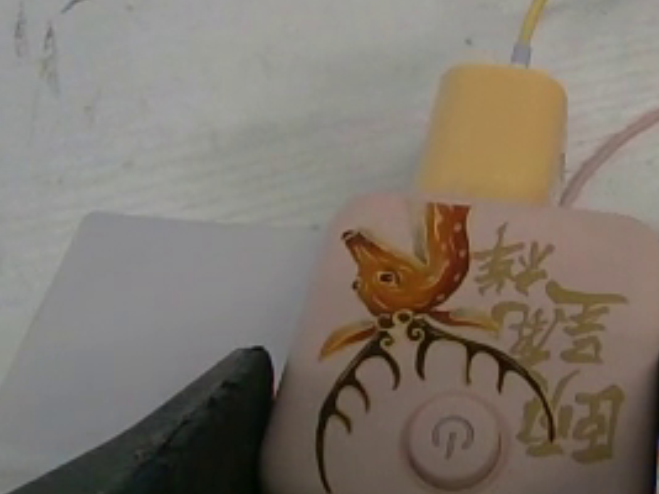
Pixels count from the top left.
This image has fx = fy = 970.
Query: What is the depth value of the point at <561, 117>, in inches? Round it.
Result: 7
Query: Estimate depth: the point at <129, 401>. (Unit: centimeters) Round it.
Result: 17
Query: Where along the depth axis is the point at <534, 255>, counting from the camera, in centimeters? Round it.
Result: 14
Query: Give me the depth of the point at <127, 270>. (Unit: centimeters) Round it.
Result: 17
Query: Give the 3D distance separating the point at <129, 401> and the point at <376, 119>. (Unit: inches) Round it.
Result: 5
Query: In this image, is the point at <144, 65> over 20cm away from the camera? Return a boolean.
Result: True
